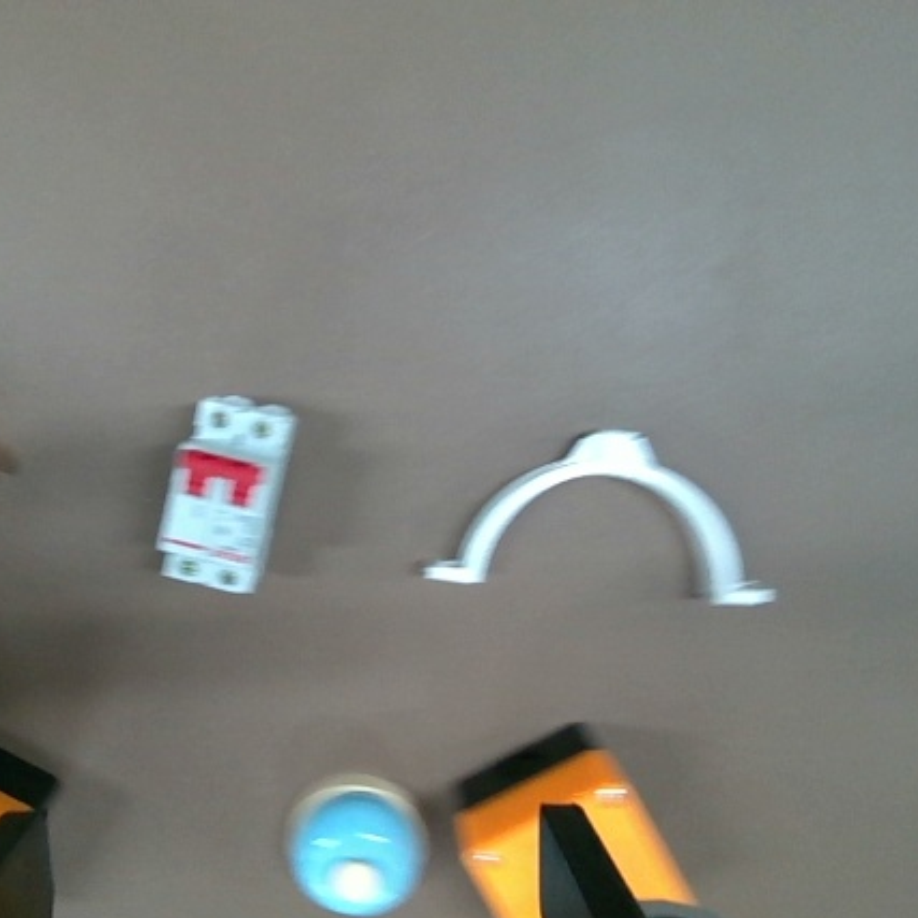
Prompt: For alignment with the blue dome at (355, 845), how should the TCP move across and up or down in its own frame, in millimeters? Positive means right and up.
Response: 16, -112

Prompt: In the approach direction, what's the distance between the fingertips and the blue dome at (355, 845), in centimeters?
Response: 20.1

